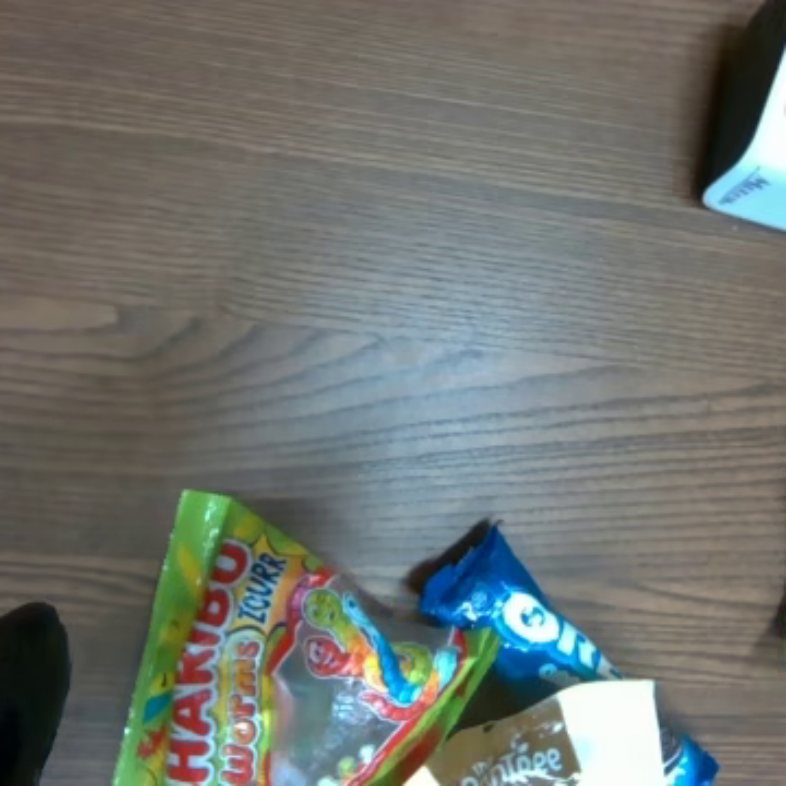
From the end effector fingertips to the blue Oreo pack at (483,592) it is 26.2 cm.
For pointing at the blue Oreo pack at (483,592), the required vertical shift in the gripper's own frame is down.
